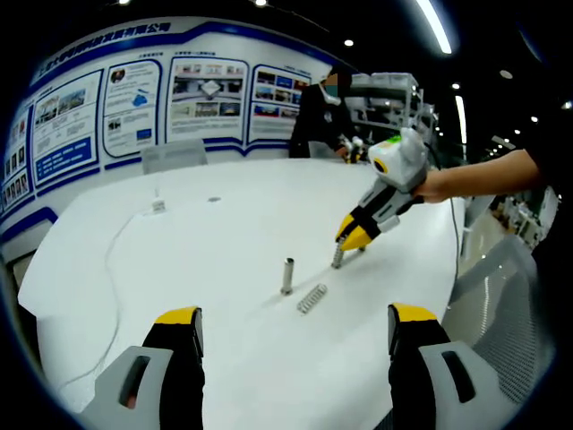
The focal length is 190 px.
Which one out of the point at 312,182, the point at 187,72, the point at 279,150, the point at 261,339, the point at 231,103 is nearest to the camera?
the point at 261,339

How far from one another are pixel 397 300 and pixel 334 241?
0.18m

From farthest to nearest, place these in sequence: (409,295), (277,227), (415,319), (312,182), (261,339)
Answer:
(312,182) > (277,227) > (409,295) > (261,339) > (415,319)

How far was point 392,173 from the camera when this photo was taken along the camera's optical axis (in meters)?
0.23

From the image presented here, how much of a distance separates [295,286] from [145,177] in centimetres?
93.1

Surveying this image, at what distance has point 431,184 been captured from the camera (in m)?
0.22

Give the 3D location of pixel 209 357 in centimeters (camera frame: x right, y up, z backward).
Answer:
(-9.0, -15.0, -15.0)

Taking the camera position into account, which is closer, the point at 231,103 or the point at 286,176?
the point at 286,176

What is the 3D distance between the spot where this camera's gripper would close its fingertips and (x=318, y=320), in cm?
12.6

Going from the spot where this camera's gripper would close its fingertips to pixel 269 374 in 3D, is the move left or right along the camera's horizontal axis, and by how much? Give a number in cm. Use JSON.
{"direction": "left", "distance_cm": 2.7}

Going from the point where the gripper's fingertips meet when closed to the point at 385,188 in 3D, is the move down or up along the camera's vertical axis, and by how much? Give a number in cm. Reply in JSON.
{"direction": "up", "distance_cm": 10.7}

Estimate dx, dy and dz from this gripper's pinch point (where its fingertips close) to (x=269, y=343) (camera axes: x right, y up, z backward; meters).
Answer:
(-0.030, -0.082, -0.065)

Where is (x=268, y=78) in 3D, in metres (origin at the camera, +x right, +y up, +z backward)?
(-0.318, 1.834, -1.960)

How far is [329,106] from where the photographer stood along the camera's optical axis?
1.27 meters

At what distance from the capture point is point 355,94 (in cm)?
253.0

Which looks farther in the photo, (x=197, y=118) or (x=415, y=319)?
(x=197, y=118)

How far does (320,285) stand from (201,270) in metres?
0.18

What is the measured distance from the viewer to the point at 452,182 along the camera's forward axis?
211 millimetres

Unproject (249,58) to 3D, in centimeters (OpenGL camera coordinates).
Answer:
(-53.6, 199.0, -167.9)

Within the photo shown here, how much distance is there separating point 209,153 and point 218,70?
1.05 metres

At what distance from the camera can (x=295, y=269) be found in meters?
0.30

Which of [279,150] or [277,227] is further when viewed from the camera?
[279,150]

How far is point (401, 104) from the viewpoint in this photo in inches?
87.77

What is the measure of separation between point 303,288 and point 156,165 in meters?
1.05

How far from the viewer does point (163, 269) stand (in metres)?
0.26

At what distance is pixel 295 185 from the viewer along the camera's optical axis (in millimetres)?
718

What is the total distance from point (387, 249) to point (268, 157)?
2.42 metres
